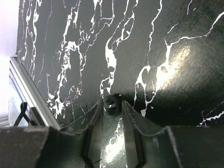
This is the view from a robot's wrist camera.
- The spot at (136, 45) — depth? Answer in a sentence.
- The depth is 5.3in.
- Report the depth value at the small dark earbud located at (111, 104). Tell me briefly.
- 6.1in or so.
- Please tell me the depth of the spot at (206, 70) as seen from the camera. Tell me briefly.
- 3.9in from the camera.
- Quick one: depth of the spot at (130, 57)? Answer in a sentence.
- It's about 5.5in away.
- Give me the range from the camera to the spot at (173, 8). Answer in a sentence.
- The camera is 4.3in from the spot at (173, 8).
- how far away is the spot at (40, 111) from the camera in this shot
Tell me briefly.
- Close to 12.5in.
